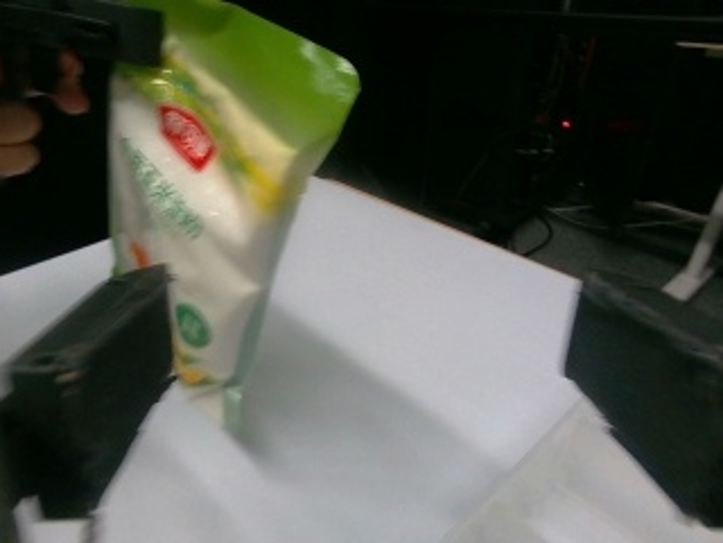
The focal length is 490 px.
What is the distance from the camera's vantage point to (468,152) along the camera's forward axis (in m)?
1.701

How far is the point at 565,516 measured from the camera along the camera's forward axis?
11.68 inches

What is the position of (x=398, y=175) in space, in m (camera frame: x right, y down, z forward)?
(0.124, -0.330, 1.706)

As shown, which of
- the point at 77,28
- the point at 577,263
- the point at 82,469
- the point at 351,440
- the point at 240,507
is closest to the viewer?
the point at 82,469

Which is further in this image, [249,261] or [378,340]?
[378,340]

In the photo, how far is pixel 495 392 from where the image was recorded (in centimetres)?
38.1

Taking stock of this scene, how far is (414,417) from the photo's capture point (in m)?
0.358

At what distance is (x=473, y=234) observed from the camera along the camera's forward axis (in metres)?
1.887

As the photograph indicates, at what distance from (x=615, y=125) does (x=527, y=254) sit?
2.267 ft

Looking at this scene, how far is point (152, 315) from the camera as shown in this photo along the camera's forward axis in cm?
7.9

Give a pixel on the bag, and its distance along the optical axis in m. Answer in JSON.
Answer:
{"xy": [204, 204], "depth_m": 0.217}

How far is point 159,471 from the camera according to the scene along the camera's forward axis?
1.026 feet

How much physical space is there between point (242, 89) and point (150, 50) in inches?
1.83

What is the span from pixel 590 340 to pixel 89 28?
223mm

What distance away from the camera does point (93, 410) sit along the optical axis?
6.4 cm

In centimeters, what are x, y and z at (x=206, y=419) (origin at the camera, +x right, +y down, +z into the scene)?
(-11.3, 10.8, 35.1)

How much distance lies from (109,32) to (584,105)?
2.143 m

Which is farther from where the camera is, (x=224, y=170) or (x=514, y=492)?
(x=514, y=492)
